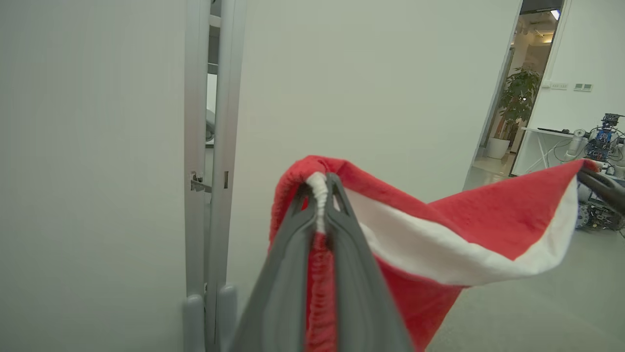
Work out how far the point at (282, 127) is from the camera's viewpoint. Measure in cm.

The point at (282, 127) is at a depth of 47.9 cm.

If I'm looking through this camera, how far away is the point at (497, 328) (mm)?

The point at (497, 328) is at a depth of 335 mm.

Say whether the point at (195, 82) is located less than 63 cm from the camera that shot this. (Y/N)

Y

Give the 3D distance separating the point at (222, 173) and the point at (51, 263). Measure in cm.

The distance separating the point at (222, 173) and the point at (51, 263) is roughly 28.8 cm.

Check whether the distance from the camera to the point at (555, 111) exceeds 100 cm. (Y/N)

Y

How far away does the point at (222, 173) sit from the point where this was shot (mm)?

The z-distance from the camera to the point at (222, 173) is 443 mm.

